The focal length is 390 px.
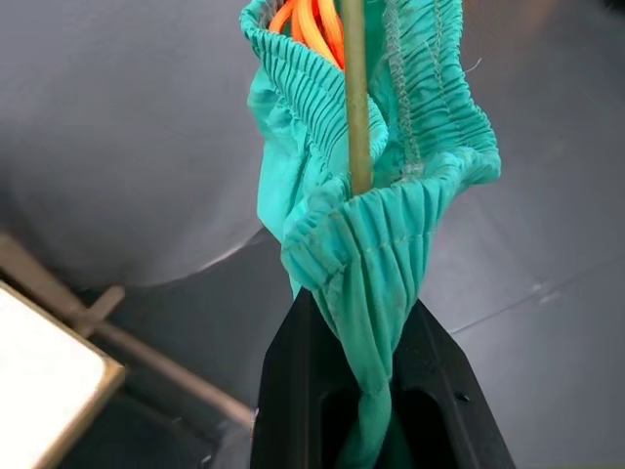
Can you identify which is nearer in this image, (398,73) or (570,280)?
(398,73)

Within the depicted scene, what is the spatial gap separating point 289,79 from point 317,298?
7.2 centimetres

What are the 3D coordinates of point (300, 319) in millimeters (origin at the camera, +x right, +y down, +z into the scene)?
(-1, 14, 64)

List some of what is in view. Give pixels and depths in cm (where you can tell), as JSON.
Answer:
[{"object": "gathered elastic waistband", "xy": [366, 209], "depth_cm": 6.0}, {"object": "wire hanger", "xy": [354, 93]}]

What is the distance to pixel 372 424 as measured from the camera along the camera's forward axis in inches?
2.49

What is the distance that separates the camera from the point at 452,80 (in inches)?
3.58

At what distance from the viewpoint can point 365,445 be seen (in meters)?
0.06

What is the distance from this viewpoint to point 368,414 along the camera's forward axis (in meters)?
0.06

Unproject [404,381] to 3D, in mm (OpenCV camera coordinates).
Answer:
(16, 23, 61)

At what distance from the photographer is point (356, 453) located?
0.06 meters

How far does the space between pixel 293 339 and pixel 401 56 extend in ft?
0.23

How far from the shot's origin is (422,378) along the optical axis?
0.06 meters

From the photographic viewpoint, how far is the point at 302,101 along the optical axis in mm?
108

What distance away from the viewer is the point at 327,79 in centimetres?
10.0

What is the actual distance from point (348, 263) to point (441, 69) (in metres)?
0.06

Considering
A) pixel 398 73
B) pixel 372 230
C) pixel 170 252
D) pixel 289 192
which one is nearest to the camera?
pixel 372 230

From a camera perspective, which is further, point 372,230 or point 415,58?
point 415,58

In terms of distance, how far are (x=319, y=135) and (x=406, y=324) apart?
0.06 m
